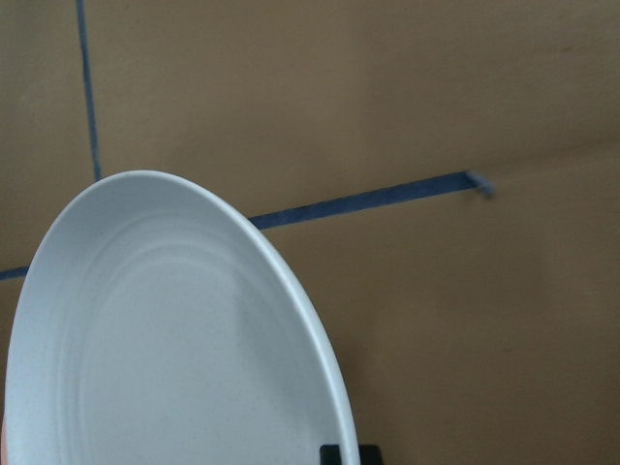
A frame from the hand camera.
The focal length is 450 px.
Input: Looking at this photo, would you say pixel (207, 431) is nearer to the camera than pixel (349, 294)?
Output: Yes
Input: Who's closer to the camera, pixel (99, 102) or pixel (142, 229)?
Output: pixel (142, 229)
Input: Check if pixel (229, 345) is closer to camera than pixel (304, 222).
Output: Yes
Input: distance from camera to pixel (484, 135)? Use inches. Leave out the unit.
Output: 9.1
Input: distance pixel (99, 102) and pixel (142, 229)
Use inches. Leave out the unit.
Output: 9.5
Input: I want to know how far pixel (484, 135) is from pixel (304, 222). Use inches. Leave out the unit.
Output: 4.5
